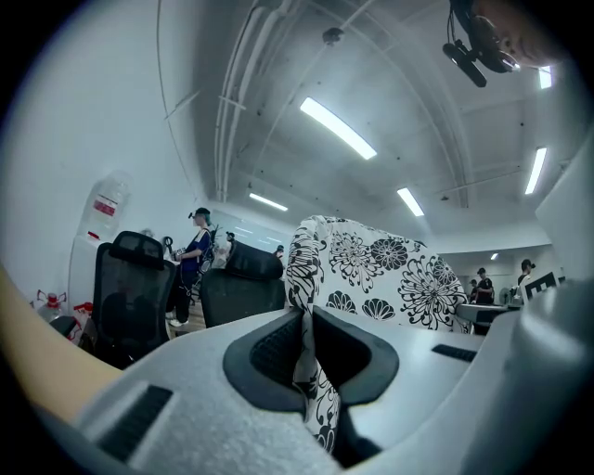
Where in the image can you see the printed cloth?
(390, 273)

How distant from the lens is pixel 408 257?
0.249 m

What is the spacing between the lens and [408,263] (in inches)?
9.48
